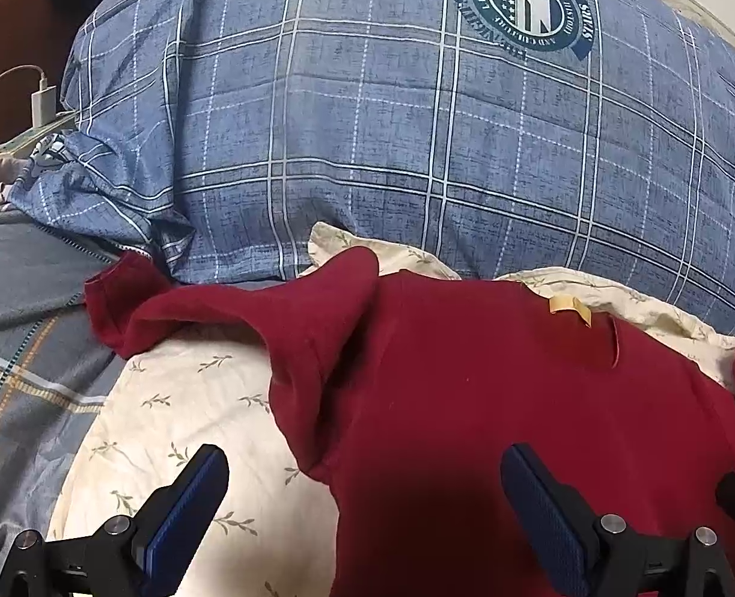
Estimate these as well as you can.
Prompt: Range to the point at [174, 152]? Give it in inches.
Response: The depth is 12.8 in.

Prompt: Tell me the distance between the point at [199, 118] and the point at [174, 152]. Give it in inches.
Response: Roughly 1.7 in.

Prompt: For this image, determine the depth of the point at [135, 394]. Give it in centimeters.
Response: It's 22.2 cm away.

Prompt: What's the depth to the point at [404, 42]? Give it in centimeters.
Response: Close to 29.0 cm.

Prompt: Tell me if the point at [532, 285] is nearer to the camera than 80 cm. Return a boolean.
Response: True

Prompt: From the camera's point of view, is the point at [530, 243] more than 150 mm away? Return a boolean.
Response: True

